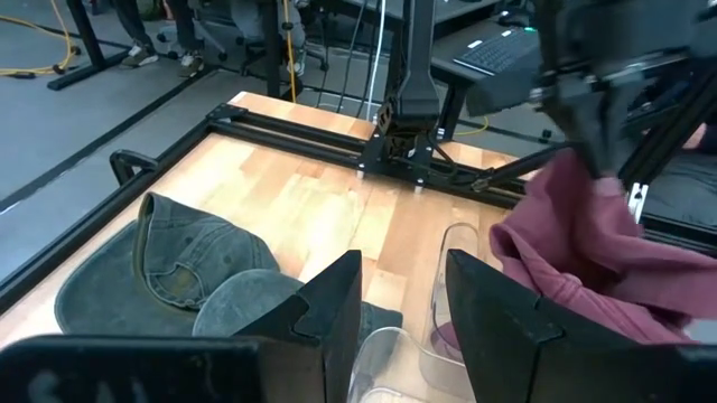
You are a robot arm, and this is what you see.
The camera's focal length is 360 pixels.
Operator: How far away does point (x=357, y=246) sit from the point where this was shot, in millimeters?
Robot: I'd estimate 535mm.
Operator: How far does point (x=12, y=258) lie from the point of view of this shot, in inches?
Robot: That's 55in.
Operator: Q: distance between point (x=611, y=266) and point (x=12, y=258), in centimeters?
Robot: Just about 191cm.
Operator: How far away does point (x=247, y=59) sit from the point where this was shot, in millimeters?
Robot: Its depth is about 2777mm.
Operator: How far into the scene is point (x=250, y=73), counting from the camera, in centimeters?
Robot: Its depth is about 271cm.
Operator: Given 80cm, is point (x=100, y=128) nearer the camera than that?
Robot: no
